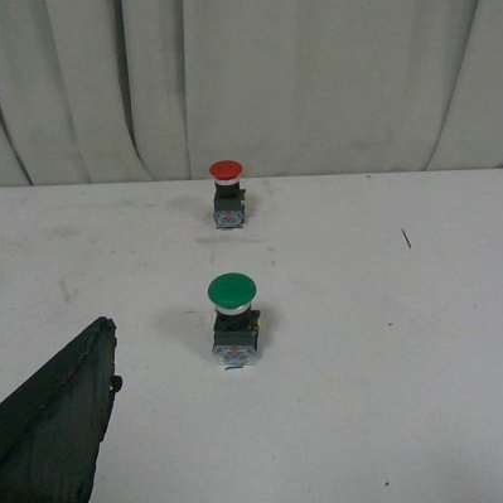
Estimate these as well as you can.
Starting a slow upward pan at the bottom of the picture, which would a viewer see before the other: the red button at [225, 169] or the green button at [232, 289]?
the green button
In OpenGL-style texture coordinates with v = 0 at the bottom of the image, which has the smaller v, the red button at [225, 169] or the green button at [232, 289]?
the green button
